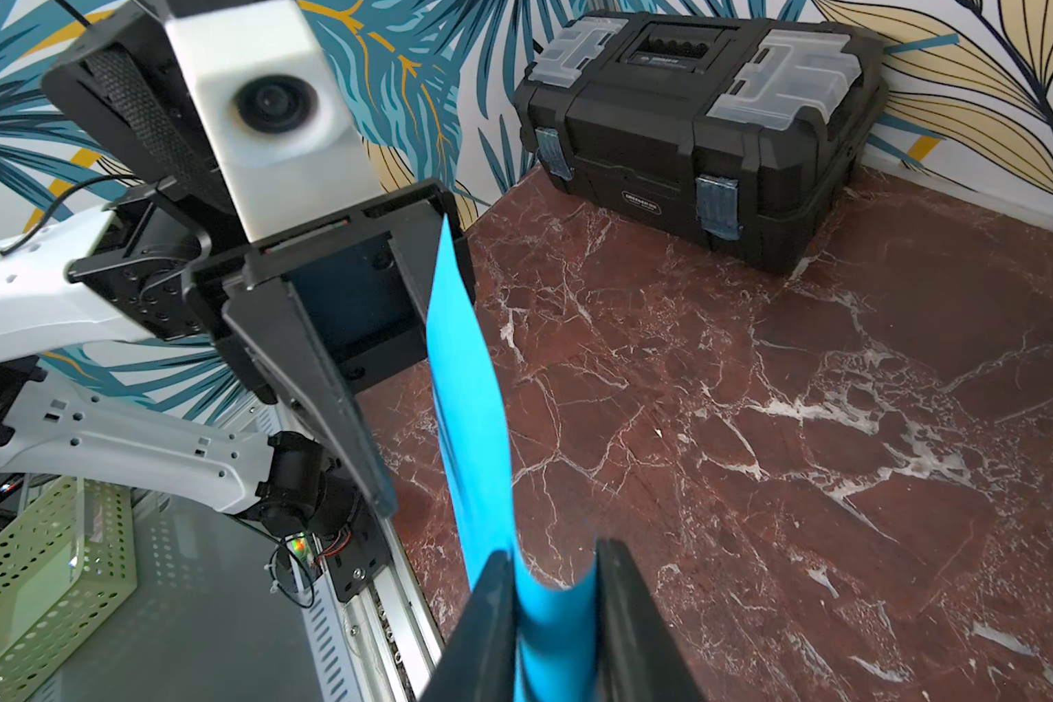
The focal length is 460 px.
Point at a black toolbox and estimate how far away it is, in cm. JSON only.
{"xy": [691, 129], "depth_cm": 46.9}
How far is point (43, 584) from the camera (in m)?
0.703
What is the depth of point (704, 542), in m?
0.436
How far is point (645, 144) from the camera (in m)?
0.517
